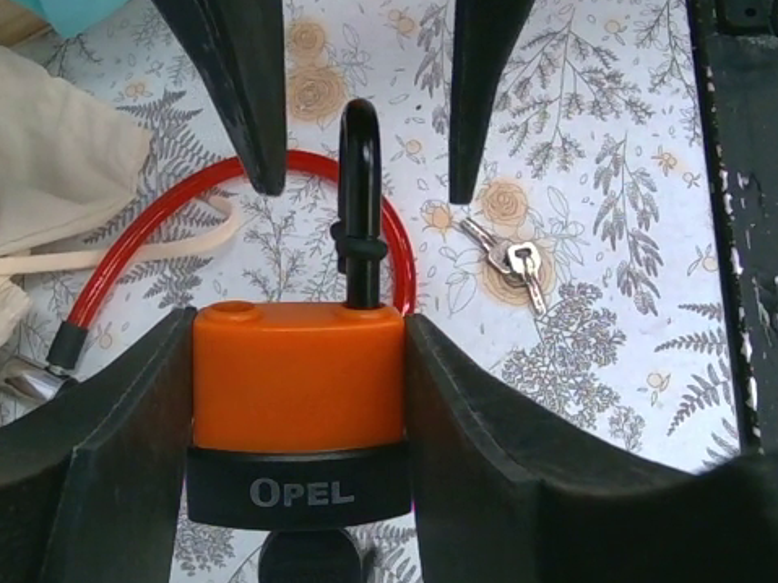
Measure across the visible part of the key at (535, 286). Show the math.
Physical size ~ 4.1 cm
Opposite edges: (518, 243), (545, 311)
Size in pixels = sqrt((545 - 518)**2 + (311 - 243)**2) = 73 px
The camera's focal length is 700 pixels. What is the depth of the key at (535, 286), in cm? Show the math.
Depth = focal length * physical size / size in pixels = 700 * 4.1 / 73 = 39.3 cm
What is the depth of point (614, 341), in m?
0.38
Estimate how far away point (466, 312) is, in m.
0.39
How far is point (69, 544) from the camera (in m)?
0.07
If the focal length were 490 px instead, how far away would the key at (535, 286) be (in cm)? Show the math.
Depth = focal length * physical size / size in pixels = 490 * 4.1 / 73 = 27.5 cm
